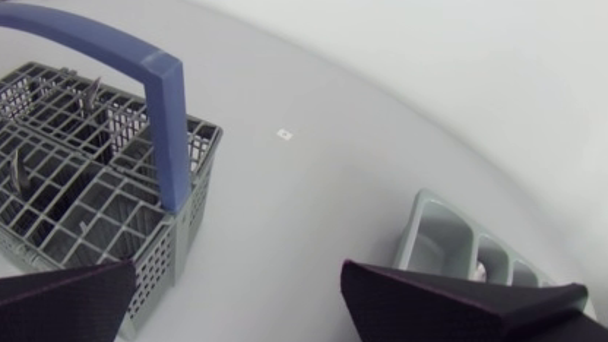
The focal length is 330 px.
- How far back from the lens is the surface at (233,196)?
- 348 mm or so.
- Work out how far the surface at (22,212) is from the surface at (409,72).
- Approximately 621 mm.
- is the surface at (436,231) behind the surface at (22,212) depth-wise
- yes
- How far would I have to move to get from the surface at (233,196) to the surface at (436,231) in a straight line?
- Roughly 242 mm in a straight line.
- Distance of the surface at (103,249) from the lens?
- Roughly 150 mm.
- What's the depth of the surface at (31,63) in this frame?
- Depth: 224 mm.
